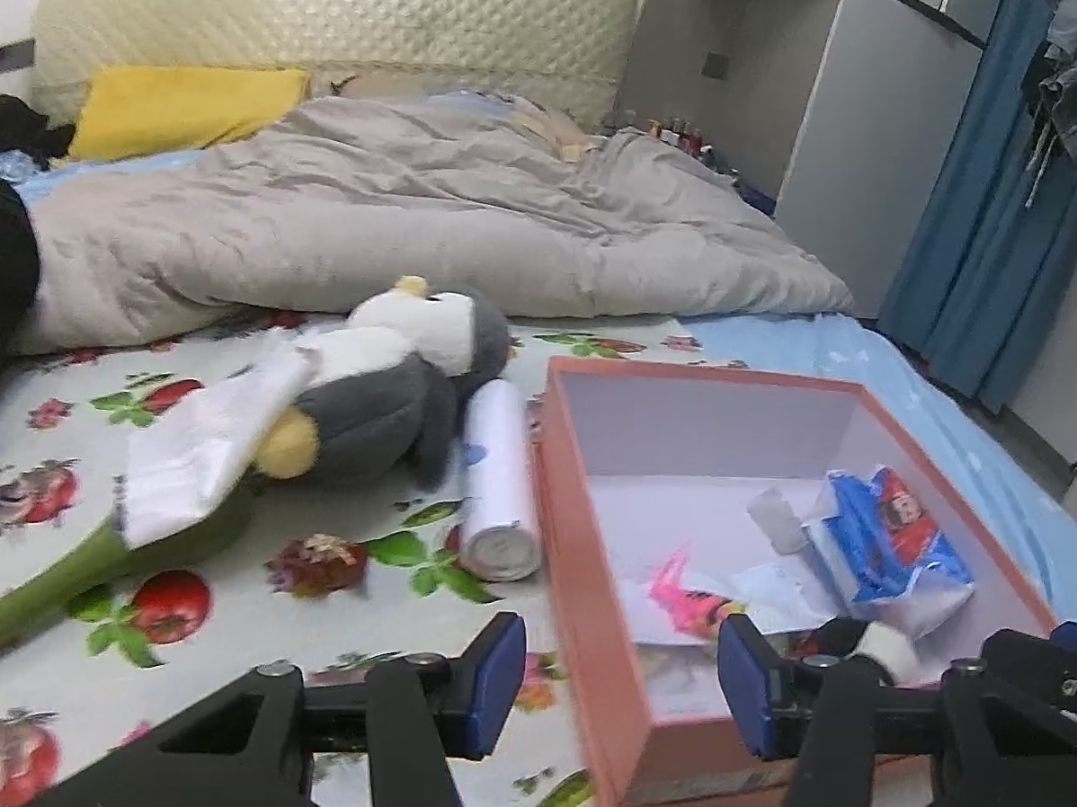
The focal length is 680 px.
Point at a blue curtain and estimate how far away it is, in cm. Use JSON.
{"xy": [994, 179], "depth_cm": 196.6}
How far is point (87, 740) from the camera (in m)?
0.29
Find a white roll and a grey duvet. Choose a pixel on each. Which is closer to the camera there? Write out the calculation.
White roll: pixel (495, 484), depth ≈ 49.2 cm
Grey duvet: pixel (410, 215), depth ≈ 74.6 cm
Comparison: 49.2 < 74.6
Closer: white roll
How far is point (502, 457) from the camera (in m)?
0.52
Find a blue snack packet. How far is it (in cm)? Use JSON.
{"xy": [886, 538], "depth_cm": 48.0}
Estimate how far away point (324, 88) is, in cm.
149.4
